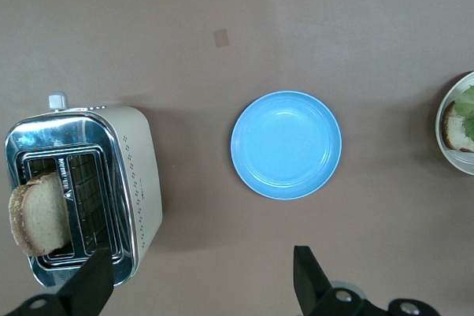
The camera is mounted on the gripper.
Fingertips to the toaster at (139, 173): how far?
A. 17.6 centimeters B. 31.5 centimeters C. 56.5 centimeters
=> B.
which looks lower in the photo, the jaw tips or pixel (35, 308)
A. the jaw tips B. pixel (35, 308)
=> B.
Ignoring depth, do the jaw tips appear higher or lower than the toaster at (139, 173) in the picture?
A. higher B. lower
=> B.
